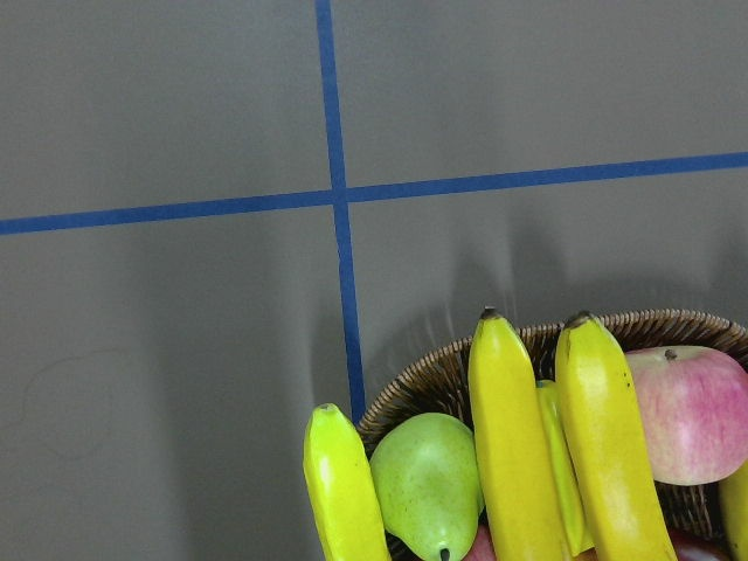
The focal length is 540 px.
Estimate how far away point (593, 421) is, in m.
0.27
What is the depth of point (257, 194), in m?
0.37
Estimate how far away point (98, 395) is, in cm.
36.9
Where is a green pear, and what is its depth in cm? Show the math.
Location: (427, 479)
Edges: (377, 496), (479, 481)
Apparent size = sqrt((479 - 377)^2 + (496 - 481)^2) = 103 px
Real size ≈ 5.7 cm
Depth = focal length * real size / apparent size = 540 * 5.7 / 103 = 29.9 cm
